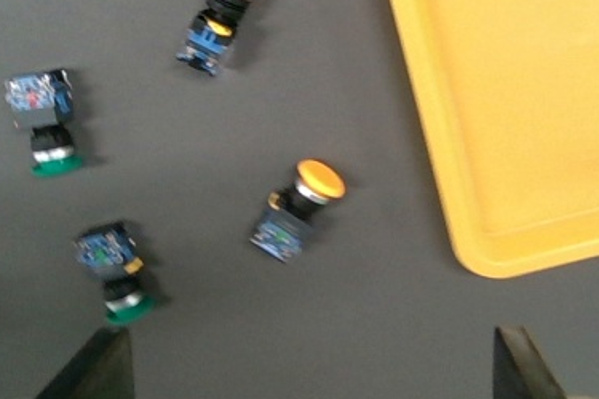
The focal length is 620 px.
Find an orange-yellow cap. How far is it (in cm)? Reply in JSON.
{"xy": [317, 176], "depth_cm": 47.1}
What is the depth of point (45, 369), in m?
0.552
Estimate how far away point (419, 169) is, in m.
0.496
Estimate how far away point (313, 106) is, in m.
0.482
